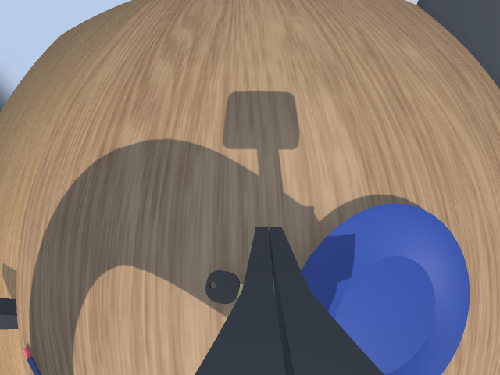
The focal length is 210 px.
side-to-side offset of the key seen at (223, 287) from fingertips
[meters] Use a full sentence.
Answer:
The off-center distance of the key seen at (223, 287) from the gripper centerline is 0.025 meters to the left.
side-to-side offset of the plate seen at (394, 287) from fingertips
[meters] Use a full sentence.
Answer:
The off-center distance of the plate seen at (394, 287) from the gripper centerline is 0.082 meters to the right.
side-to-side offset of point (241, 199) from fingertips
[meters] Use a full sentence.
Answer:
The off-center distance of point (241, 199) from the gripper centerline is 0.017 meters to the left.
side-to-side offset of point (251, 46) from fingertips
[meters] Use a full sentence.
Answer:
The off-center distance of point (251, 46) from the gripper centerline is 0.013 meters to the left.
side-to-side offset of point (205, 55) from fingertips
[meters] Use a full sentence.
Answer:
The off-center distance of point (205, 55) from the gripper centerline is 0.065 meters to the left.
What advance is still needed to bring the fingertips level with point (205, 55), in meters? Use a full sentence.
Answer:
Ignoring sideways offset, point (205, 55) is ahead of the fingertips along the approach axis by 0.133 meters.
